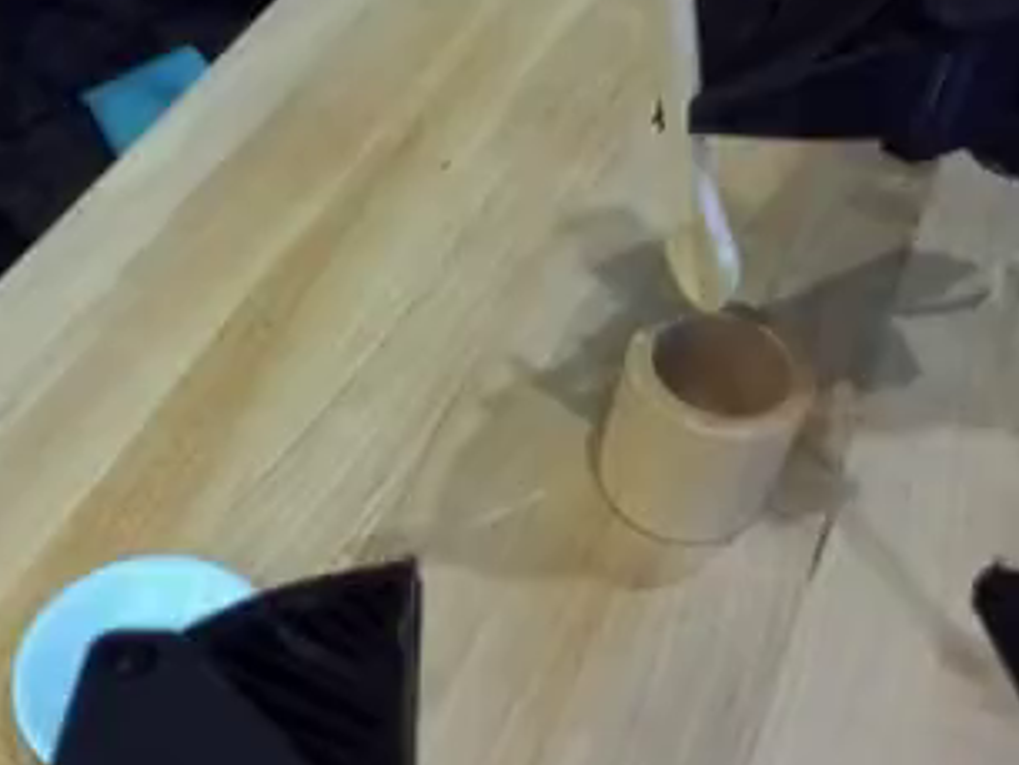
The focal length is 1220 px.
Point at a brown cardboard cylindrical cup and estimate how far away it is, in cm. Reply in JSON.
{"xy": [673, 462], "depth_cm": 38.2}
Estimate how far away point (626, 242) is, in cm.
49.9
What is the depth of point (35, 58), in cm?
187.7
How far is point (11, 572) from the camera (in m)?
0.389
